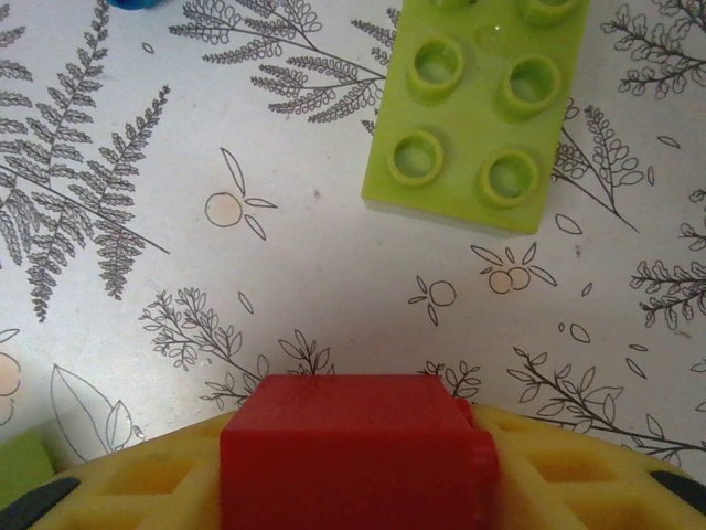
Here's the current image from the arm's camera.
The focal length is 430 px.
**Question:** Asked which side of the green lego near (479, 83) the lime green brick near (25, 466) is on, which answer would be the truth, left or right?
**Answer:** Left

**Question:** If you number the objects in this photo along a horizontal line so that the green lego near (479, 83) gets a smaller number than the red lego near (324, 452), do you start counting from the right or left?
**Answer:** Right

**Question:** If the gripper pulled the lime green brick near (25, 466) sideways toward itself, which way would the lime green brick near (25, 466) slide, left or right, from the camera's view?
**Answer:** Right

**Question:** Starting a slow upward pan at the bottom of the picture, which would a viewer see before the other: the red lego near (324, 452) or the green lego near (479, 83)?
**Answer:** The red lego

